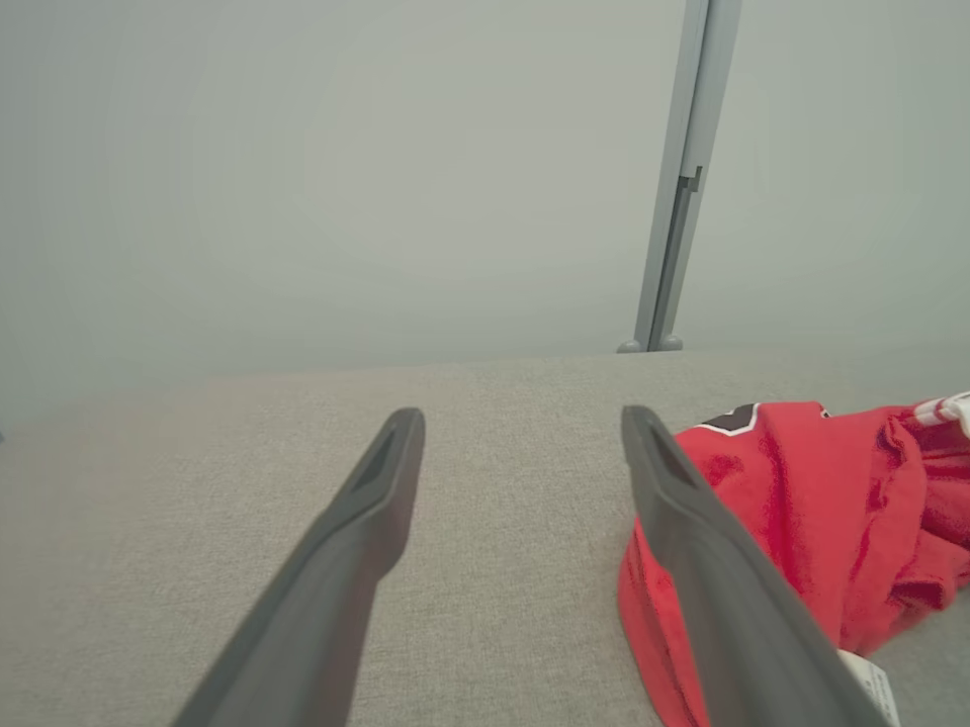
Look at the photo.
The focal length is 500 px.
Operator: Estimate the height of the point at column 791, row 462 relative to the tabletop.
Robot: 49 millimeters
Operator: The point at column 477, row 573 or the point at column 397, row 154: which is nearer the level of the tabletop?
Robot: the point at column 477, row 573
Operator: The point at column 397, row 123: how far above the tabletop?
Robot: 189 millimeters
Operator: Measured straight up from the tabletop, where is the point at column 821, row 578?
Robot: 33 millimeters
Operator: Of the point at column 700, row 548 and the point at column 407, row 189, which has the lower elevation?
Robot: the point at column 407, row 189
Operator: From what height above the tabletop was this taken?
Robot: 209 millimeters
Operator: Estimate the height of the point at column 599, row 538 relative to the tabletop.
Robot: 0 millimeters
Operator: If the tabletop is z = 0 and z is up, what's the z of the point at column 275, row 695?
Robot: 155 millimeters
